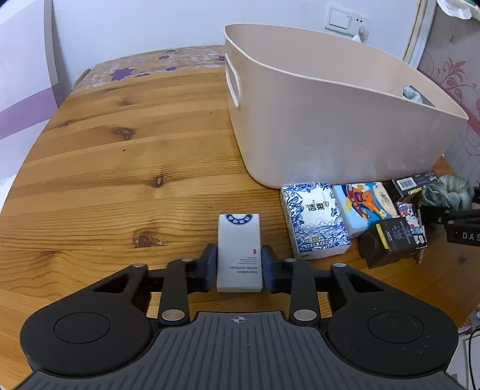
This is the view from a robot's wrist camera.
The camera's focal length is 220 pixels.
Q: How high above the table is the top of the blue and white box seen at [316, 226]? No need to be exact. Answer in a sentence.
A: The top of the blue and white box seen at [316, 226] is 0.02 m above the table.
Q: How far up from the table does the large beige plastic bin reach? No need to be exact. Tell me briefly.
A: The large beige plastic bin stands 0.12 m high.
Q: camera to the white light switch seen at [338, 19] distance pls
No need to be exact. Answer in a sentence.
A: The distance from the camera to the white light switch seen at [338, 19] is 0.47 m.
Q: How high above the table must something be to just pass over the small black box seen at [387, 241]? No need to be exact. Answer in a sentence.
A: Measured up from the table, the highest point of the small black box seen at [387, 241] is at 0.03 m.
